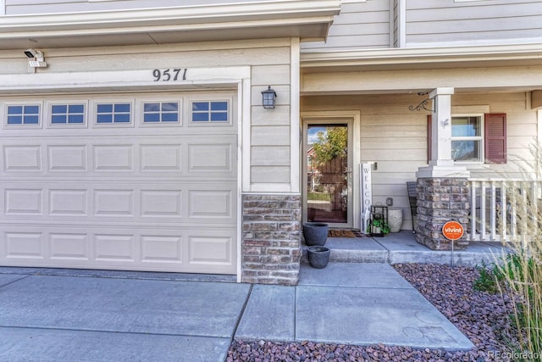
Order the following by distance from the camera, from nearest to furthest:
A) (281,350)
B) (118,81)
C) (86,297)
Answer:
(281,350)
(86,297)
(118,81)

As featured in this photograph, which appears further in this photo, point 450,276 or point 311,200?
point 311,200

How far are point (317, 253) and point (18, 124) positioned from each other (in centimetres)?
410

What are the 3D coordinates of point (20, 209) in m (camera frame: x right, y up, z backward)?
(-3.16, -0.36, -3.60)

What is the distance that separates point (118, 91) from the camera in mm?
3467

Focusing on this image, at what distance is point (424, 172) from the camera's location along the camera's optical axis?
4.10 m

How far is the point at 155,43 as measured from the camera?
3.28 m

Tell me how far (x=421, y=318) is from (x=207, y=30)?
3420mm

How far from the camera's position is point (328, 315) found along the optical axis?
8.04 feet

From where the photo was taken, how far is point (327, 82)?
4.11m

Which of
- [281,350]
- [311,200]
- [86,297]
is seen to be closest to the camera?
[281,350]

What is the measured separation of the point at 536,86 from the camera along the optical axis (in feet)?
12.7

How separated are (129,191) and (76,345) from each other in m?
1.81

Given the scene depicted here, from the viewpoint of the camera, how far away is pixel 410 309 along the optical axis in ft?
8.38

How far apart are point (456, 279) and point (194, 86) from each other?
12.2 feet

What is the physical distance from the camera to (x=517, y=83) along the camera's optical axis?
386 cm

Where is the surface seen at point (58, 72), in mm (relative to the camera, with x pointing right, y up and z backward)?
(-2533, 1289, -3396)

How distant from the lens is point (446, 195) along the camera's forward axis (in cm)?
380

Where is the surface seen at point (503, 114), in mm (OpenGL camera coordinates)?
(3950, 1122, -4852)

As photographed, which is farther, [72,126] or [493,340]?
[72,126]

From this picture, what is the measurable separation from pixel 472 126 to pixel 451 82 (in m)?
1.53

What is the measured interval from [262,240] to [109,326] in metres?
1.56

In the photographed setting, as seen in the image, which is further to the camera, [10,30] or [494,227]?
[494,227]
